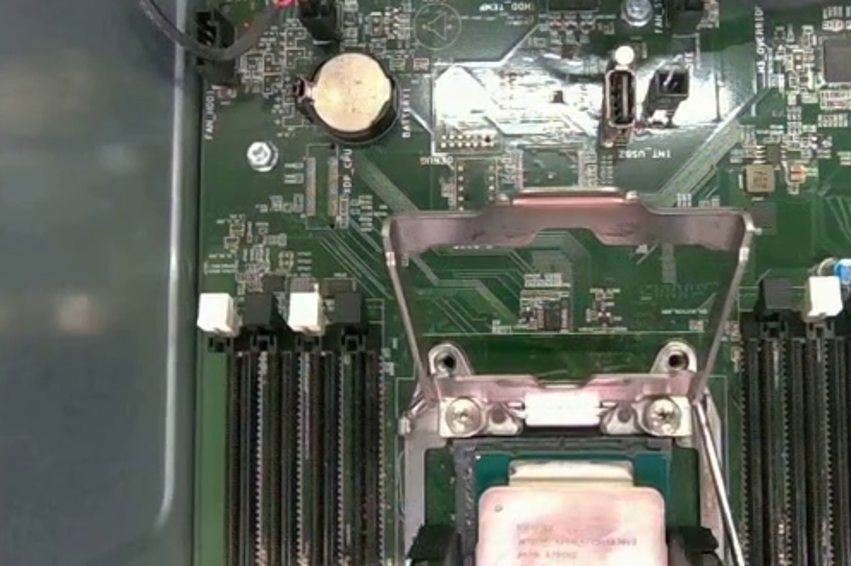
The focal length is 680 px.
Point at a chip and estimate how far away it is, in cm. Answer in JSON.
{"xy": [844, 52], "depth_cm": 16.9}
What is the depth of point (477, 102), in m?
0.170
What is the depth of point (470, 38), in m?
0.171
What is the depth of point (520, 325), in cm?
16.6
